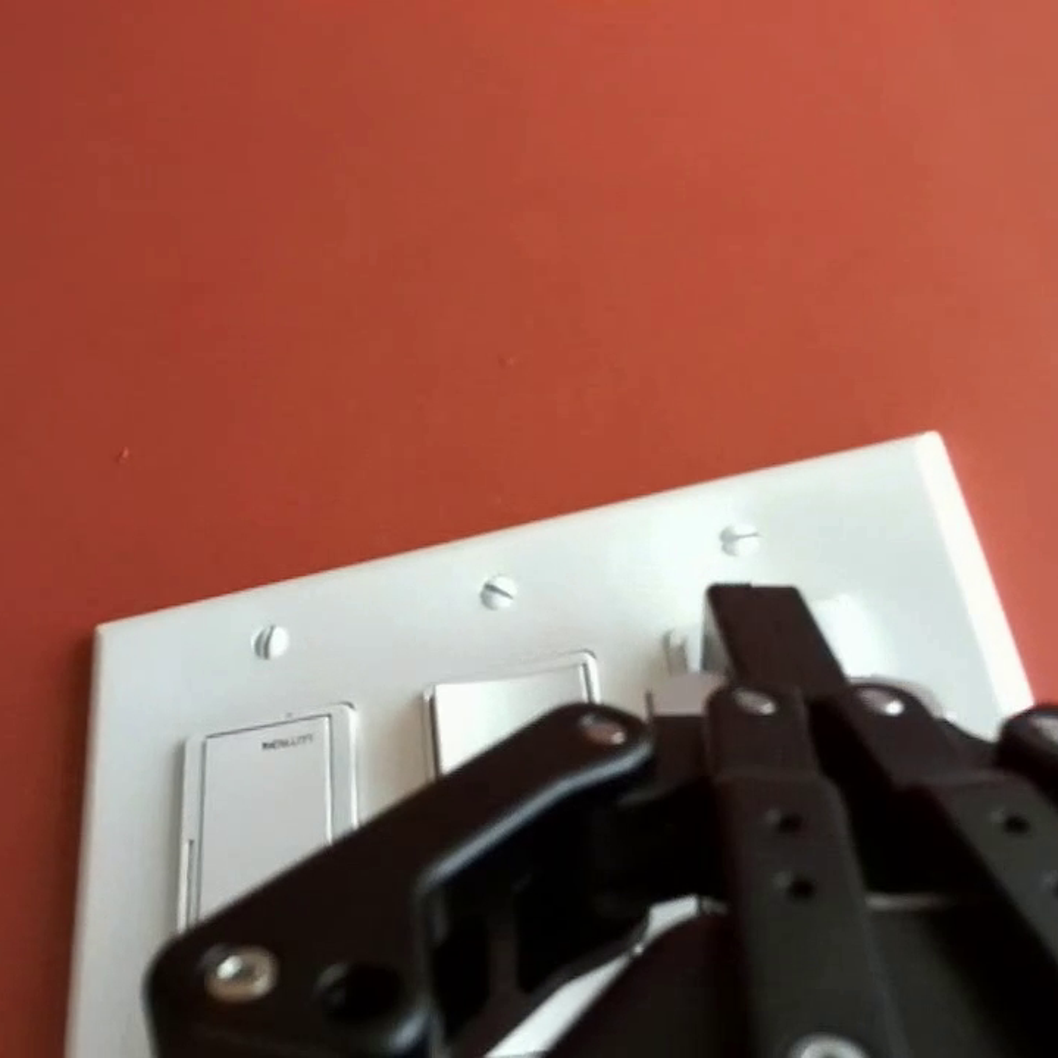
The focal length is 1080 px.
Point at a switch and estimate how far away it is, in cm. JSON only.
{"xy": [481, 707], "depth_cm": 19.7}
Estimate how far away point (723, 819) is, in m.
0.097
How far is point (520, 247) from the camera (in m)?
0.230
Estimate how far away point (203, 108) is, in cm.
26.7
